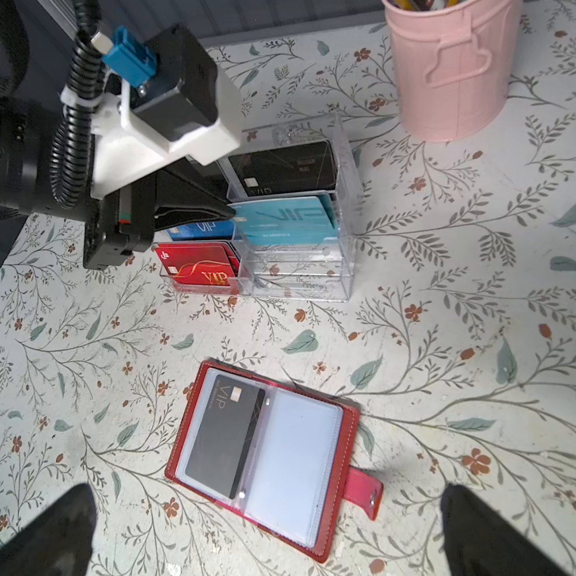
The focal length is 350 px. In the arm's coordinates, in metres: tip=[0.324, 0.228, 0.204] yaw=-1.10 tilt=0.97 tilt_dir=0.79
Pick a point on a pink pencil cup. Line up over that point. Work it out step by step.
Pink pencil cup: pixel (453, 46)
Going straight down, the gripper lands at: (369, 488)
Error right in the image ~ 0.101 m
Error up in the image ~ 0.256 m
Image right, in the arm's axes = (cos(yaw), sin(yaw)) = (cos(-1.10), sin(-1.10)) = (0.454, -0.891)
Image up, in the arm's axes = (-sin(yaw), cos(yaw)) = (0.891, 0.454)
Move = error right * image right + error up * image up = 0.101 * (0.454, -0.891) + 0.256 * (0.891, 0.454) = (0.274, 0.026) m
Target = tip + move = (0.324, 0.228) + (0.274, 0.026) = (0.598, 0.254) m
Length of the move = sqrt(0.274**2 + 0.026**2) = 0.275 m
Lined up before the move (within 0.02 m)? 0.275 >= 0.02, so no
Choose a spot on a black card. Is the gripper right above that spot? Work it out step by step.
Black card: pixel (220, 447)
Going straight down, the gripper lands at: (369, 488)
Error right in the image ~ -0.125 m
Error up in the image ~ 0.029 m
Image right, in the arm's axes = (cos(yaw), sin(yaw)) = (cos(-1.10), sin(-1.10)) = (0.454, -0.891)
Image up, in the arm's axes = (-sin(yaw), cos(yaw)) = (0.891, 0.454)
Move = error right * image right + error up * image up = -0.125 * (0.454, -0.891) + 0.029 * (0.891, 0.454) = (-0.031, 0.125) m
Target = tip + move = (0.324, 0.228) + (-0.031, 0.125) = (0.293, 0.353) m
Length of the move = sqrt((-0.031)**2 + 0.125**2) = 0.129 m
Lined up (within 0.02 m)? 0.129 >= 0.02, so no
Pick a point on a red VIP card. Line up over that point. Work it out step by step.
Red VIP card: pixel (196, 264)
Going straight down, the gripper lands at: (369, 488)
Error right in the image ~ -0.146 m
Error up in the image ~ 0.188 m
Image right, in the arm's axes = (cos(yaw), sin(yaw)) = (cos(-1.10), sin(-1.10)) = (0.454, -0.891)
Image up, in the arm's axes = (-sin(yaw), cos(yaw)) = (0.891, 0.454)
Move = error right * image right + error up * image up = -0.146 * (0.454, -0.891) + 0.188 * (0.891, 0.454) = (0.101, 0.215) m
Target = tip + move = (0.324, 0.228) + (0.101, 0.215) = (0.425, 0.443) m
Length of the move = sqrt(0.101**2 + 0.215**2) = 0.238 m
Lined up before the move (within 0.02 m)? 0.238 >= 0.02, so no
